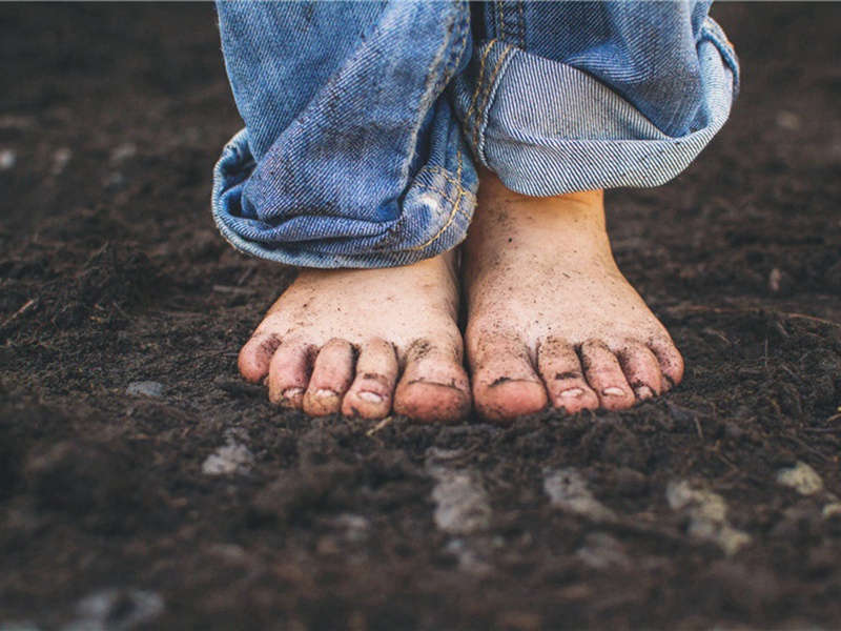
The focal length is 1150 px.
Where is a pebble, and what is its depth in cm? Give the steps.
Position in the image: (706, 516)
Edges: (670, 482), (741, 548)
Apparent span = √((741 − 670)² + (548 − 482)²) = 97 px
Real span ≈ 4.7 cm
Distance from the camera = focal length × real span ÷ apparent span = 1150 × 4.7 ÷ 97 = 55.7 cm
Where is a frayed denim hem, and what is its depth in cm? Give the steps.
Position in the image: (361, 243)
Edges: (213, 216), (470, 220)
Apparent span = √((470 − 213)² + (220 − 216)²) = 257 px
Real span ≈ 15.5 cm
Distance from the camera = focal length × real span ÷ apparent span = 1150 × 15.5 ÷ 257 = 69.4 cm
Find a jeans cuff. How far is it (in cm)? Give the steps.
Position in the image: (587, 122)
Edges: (469, 133), (730, 109)
Apparent span = √((730 − 469)² + (133 − 109)²) = 262 px
Real span ≈ 15.5 cm
Distance from the camera = focal length × real span ÷ apparent span = 1150 × 15.5 ÷ 262 = 68.0 cm
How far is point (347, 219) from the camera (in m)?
0.676
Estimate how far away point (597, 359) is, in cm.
66.1
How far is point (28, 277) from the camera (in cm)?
79.7
